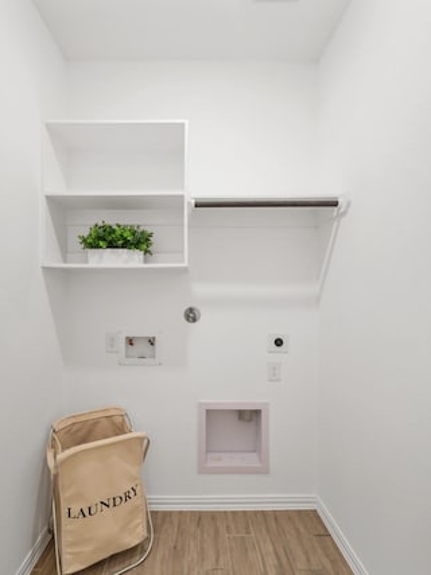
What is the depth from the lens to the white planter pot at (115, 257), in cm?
171.7
